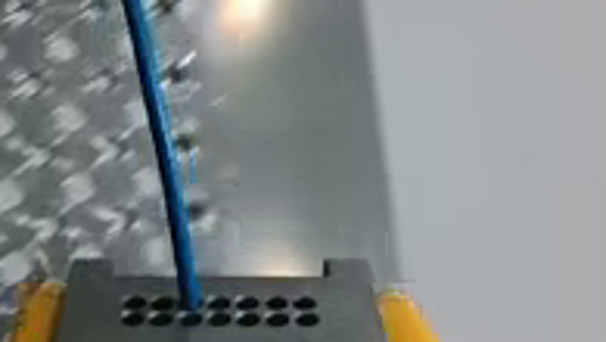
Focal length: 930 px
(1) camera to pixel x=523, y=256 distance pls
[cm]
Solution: ~29.9 cm
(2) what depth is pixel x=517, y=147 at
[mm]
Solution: ~301 mm
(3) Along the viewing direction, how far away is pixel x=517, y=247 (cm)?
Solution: ~29.9 cm
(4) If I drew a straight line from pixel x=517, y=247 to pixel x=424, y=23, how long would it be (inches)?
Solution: ~3.0 in
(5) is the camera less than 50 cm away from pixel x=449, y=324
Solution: yes
